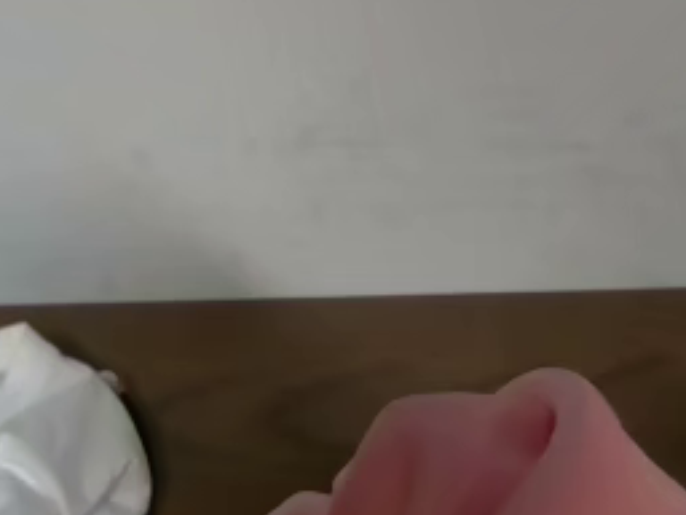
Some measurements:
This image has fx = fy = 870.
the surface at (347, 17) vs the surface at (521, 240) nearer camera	The surface at (347, 17)
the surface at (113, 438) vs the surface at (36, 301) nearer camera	The surface at (113, 438)
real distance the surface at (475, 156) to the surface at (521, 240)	8.7 cm
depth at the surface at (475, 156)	56.0 cm
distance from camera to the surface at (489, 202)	58.8 cm
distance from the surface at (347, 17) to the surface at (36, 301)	30.8 cm
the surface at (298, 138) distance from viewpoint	54.0 cm
